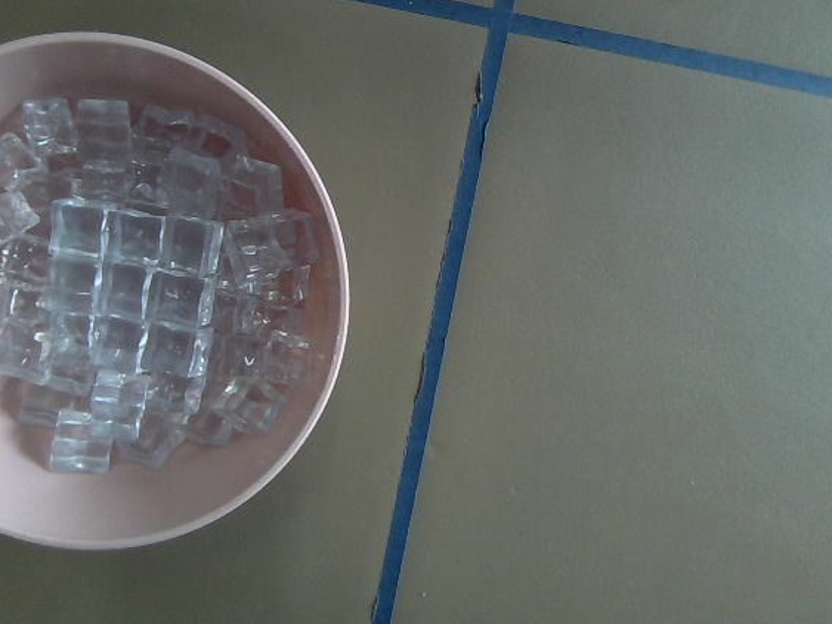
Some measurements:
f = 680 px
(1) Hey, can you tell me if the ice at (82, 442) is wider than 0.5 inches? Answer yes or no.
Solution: yes
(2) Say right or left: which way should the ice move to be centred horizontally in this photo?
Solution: right
